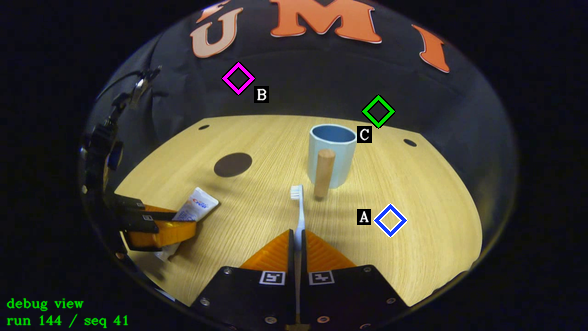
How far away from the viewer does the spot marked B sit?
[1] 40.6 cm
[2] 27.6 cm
1
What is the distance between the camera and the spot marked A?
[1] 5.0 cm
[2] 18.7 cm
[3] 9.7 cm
2
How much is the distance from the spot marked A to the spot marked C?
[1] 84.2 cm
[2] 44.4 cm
2
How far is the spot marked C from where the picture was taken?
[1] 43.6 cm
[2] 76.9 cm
1
